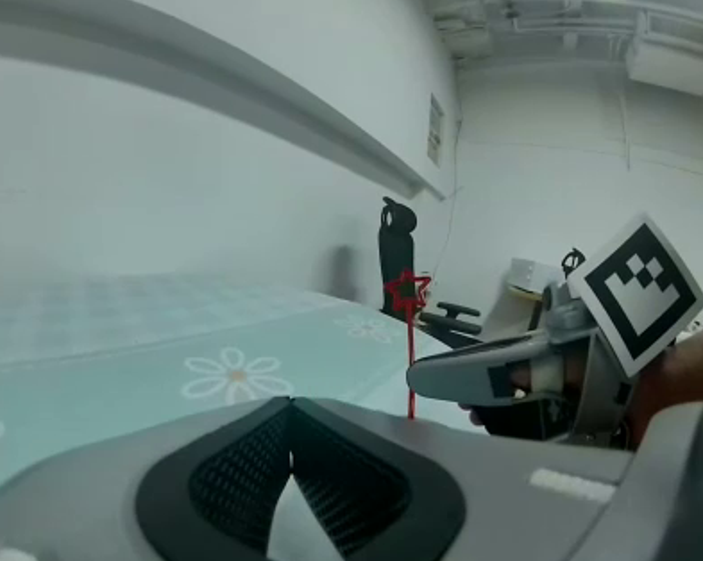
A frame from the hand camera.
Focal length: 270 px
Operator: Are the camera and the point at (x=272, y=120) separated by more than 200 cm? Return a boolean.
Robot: false
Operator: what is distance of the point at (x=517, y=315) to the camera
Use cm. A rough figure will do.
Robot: around 272 cm
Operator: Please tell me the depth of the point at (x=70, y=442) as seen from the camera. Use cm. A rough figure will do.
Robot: around 15 cm
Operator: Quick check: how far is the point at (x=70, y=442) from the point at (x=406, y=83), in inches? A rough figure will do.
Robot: around 87 in
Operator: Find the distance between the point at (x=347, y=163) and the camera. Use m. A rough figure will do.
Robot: around 1.49 m
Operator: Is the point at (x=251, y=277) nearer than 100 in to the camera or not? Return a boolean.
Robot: true
